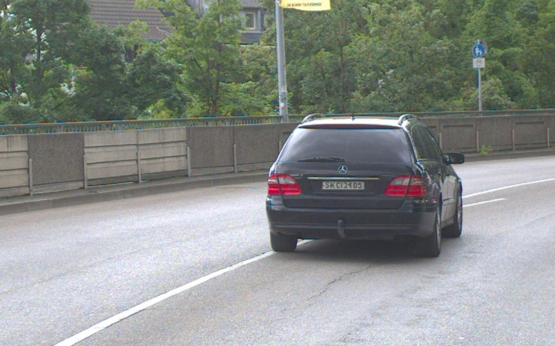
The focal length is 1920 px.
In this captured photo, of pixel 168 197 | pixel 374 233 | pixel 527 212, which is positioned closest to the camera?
pixel 374 233

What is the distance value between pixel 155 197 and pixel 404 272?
1236 cm

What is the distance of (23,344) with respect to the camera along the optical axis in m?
12.9

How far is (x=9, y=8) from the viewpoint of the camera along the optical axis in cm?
4459

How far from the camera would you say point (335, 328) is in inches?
561

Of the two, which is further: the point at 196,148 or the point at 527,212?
the point at 196,148

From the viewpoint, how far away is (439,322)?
14740 millimetres

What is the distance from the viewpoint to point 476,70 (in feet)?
220

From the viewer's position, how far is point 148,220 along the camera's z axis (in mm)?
25575

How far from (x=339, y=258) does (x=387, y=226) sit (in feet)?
4.02

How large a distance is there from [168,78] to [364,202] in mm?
26684

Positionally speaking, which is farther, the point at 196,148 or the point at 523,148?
the point at 523,148

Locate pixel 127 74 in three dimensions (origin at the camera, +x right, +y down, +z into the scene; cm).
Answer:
(-355, -231, 4544)

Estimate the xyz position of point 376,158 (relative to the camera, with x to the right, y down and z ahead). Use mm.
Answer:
(998, -140, 19341)

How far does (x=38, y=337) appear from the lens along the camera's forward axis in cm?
1334

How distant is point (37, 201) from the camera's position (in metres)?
26.7

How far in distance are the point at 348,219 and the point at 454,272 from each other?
118 centimetres

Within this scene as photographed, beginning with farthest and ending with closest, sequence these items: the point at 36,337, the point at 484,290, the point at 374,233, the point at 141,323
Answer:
the point at 374,233 → the point at 484,290 → the point at 141,323 → the point at 36,337

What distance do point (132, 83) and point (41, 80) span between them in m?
2.20

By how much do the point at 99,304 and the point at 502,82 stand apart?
48.7 meters

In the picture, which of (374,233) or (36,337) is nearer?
(36,337)

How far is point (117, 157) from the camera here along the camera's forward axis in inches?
1209

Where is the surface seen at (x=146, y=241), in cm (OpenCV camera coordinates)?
(-148, 78, 2183)
